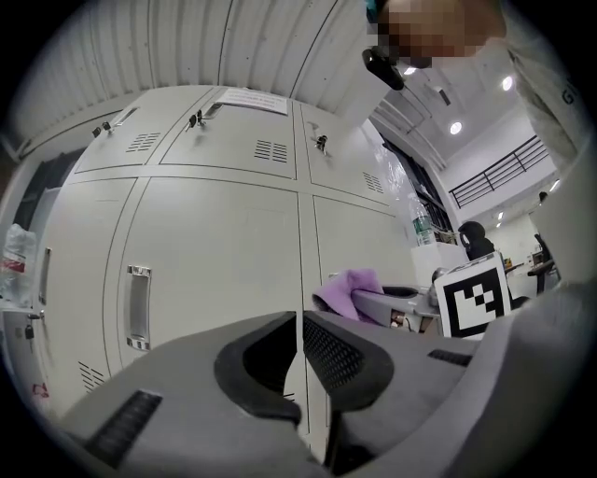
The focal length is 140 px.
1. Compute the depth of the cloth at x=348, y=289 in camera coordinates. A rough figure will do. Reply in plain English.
Roughly 8 inches from the viewpoint.
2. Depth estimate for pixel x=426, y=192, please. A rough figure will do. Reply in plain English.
About 102 inches from the camera.
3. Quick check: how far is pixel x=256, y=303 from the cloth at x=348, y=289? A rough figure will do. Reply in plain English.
About 5 inches apart.
